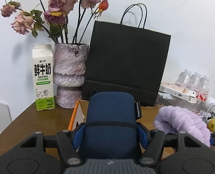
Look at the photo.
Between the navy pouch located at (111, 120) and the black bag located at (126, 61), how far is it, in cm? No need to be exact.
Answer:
Approximately 29 cm
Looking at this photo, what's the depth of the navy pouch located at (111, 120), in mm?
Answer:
Approximately 133 mm
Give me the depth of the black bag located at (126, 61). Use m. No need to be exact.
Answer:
Approximately 0.39 m
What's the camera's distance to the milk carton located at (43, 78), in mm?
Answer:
Approximately 383 mm
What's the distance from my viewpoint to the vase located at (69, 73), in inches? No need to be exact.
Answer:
Approximately 16 in
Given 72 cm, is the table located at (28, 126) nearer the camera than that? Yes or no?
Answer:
Yes
